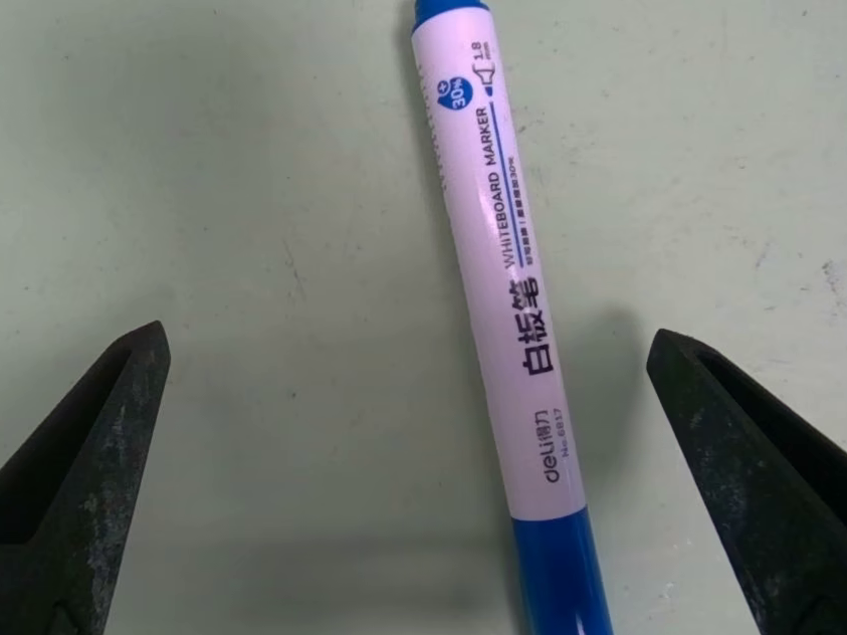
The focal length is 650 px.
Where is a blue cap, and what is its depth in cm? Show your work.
Position in the image: (569, 610)
Opposite edges: (528, 617), (606, 602)
Size in the image = √((606 − 528)² + (617 − 602)²) = 79 px
Physical size ≈ 1.6 cm
Distance = focal length × physical size / size in the image = 650 × 1.6 / 79 = 13.2 cm
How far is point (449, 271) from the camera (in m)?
0.141
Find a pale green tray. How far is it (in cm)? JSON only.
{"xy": [17, 200], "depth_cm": 15.1}
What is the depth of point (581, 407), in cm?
13.9
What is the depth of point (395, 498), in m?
0.145
